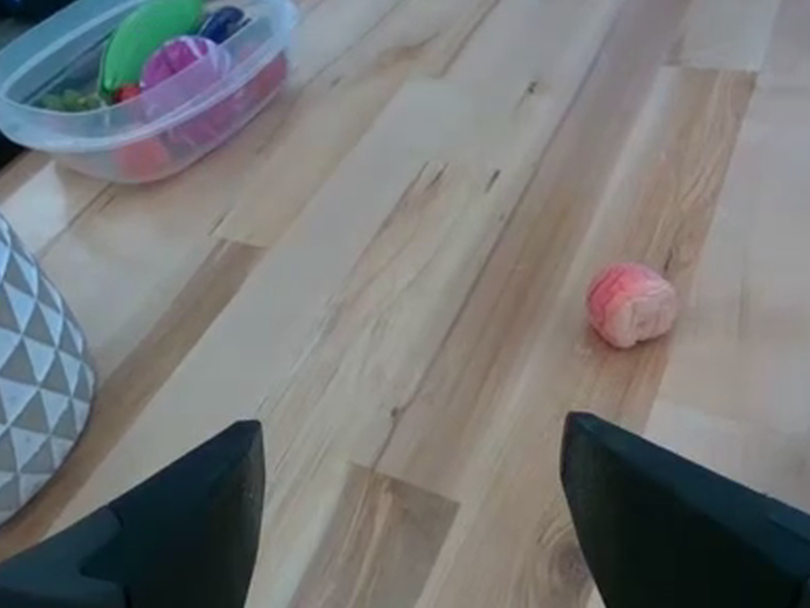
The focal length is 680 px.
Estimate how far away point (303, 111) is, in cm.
39.2
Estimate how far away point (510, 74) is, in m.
0.370
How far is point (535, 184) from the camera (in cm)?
30.5
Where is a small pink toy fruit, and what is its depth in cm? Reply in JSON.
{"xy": [629, 297], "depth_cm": 22.3}
